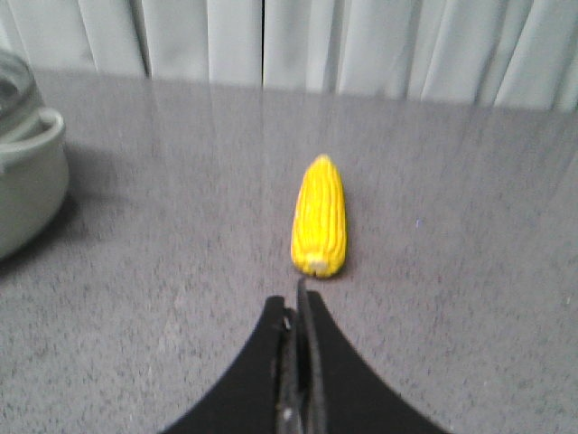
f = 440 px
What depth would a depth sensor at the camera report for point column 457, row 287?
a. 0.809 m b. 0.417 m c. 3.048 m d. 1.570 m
b.
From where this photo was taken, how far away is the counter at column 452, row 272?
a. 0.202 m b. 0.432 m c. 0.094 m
b.
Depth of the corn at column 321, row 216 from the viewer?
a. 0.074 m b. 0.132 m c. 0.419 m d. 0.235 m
c.
